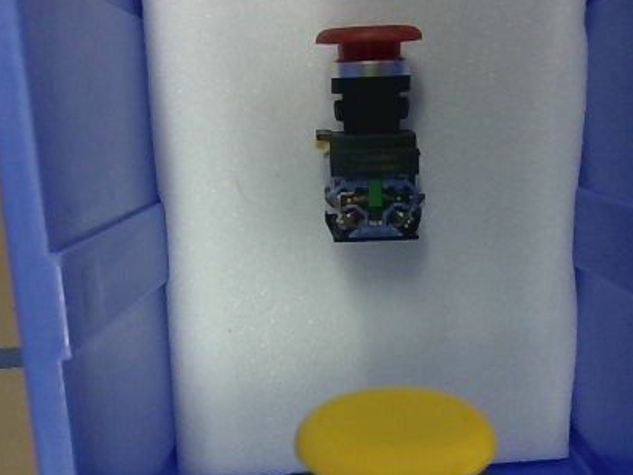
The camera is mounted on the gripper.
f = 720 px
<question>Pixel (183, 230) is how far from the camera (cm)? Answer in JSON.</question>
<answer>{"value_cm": 29.9}</answer>
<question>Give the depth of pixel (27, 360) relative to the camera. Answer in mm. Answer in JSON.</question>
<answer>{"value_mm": 198}</answer>
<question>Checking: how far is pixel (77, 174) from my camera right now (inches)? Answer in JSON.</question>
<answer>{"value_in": 8.5}</answer>
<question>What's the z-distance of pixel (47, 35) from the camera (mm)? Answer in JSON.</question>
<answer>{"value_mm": 200}</answer>
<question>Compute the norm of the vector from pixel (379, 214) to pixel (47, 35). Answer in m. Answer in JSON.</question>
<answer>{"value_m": 0.126}</answer>
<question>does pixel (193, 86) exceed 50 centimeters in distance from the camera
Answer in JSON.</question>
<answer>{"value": false}</answer>
